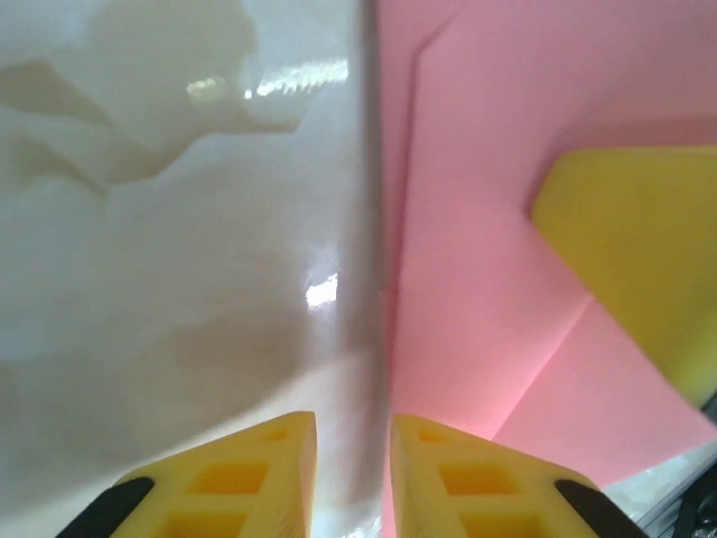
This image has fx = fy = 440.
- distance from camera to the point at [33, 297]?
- It's 7.1 cm away.
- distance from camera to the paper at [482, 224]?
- It's 10.6 cm away.
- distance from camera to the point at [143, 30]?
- It's 6.6 cm away.
